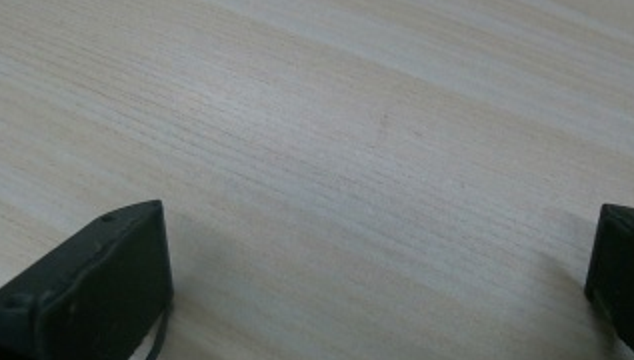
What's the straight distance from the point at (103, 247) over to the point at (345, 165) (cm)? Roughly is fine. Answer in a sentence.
The distance separating the point at (103, 247) and the point at (345, 165) is roughly 6 cm.
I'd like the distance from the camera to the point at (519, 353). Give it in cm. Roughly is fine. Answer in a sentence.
The point at (519, 353) lies at roughly 9 cm from the camera.
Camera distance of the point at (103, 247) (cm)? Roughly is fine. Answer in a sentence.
From the look of it, the point at (103, 247) is 7 cm from the camera.
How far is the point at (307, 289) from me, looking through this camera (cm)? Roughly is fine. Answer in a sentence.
The camera's distance to the point at (307, 289) comes out to 10 cm.
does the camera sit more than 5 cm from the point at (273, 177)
yep
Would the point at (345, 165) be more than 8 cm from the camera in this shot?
yep
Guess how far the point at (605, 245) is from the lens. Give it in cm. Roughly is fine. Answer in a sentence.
The point at (605, 245) has a depth from the camera of 8 cm.
